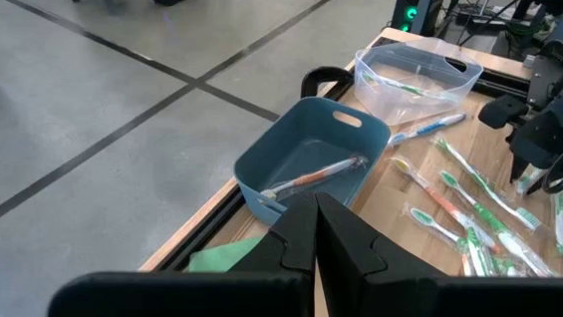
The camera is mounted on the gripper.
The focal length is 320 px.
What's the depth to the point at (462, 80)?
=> Approx. 58.4 cm
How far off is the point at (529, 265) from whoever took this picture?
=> Approx. 36.2 cm
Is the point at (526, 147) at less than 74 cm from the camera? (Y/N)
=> Y
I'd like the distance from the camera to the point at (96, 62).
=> Approx. 234.7 cm
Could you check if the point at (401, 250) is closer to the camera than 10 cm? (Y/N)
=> Y
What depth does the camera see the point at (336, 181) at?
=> Approx. 46.7 cm
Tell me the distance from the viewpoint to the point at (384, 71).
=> Approx. 68.3 cm
